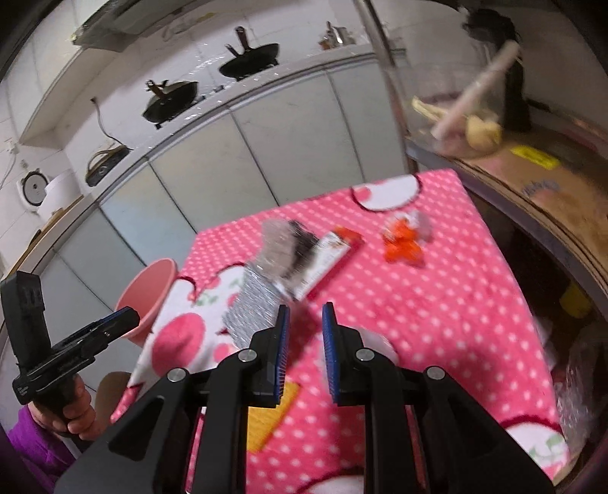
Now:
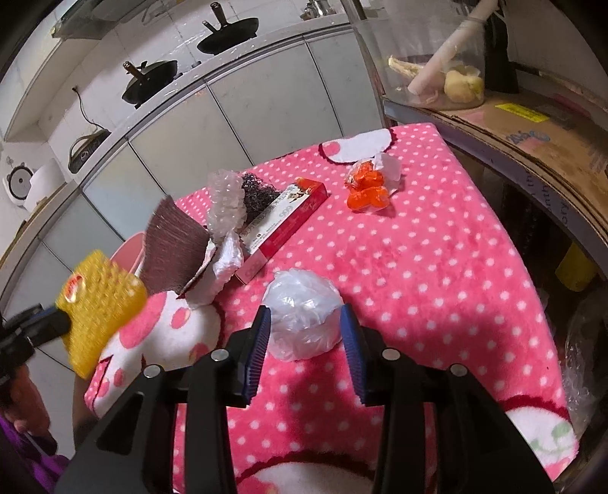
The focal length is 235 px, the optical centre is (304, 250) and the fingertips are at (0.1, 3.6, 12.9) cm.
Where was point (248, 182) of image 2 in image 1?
[294, 229]
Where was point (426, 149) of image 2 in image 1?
[450, 200]
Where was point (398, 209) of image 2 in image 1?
[427, 261]
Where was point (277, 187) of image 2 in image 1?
[316, 233]
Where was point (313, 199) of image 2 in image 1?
[351, 249]
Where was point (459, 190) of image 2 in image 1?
[479, 244]
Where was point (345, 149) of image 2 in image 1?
[376, 196]
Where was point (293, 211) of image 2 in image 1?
[334, 260]
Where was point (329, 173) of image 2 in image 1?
[362, 221]
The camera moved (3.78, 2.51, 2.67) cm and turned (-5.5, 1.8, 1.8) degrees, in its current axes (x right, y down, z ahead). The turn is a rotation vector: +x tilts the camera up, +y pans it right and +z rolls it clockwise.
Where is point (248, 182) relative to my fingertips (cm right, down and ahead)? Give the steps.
In image 1: (294, 229)
Lens distortion: small
With the camera's turn undone = (294, 229) rotated by (5.5, -1.8, -1.8) degrees = (285, 206)
Shift in x = 285 - 248 = 37 px
Pixels from centre = 285 - 304 = -19 px
Depth = (focal length × move right - pixels from centre × move ahead) / shift = (235 × 3.78 - (-19) × 2.67) / 37 = (888.3 - (-50.73)) / 37 = 939.03 / 37 = 25.4 cm
Right of the camera ≈ -6.4 cm
Down from the camera ≈ -7.7 cm
Offset = (right, down, depth) - fingertips = (-6.4, -7.7, 25.4) - (0.1, 3.6, 12.9) = (-6.5, -11.3, 12.5) cm
Is that point where the fingertips would close? no
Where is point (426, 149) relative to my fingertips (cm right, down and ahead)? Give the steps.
In image 1: (450, 200)
Lens distortion: too large to triangulate
Estimated depth ≈ 25.4 cm
Right of the camera ≈ 15.8 cm
Down from the camera ≈ -13.1 cm
Offset = (right, down, depth) - fingertips = (15.8, -13.1, 25.4) - (0.1, 3.6, 12.9) = (15.7, -16.7, 12.5) cm
Is that point where the fingertips would close? no
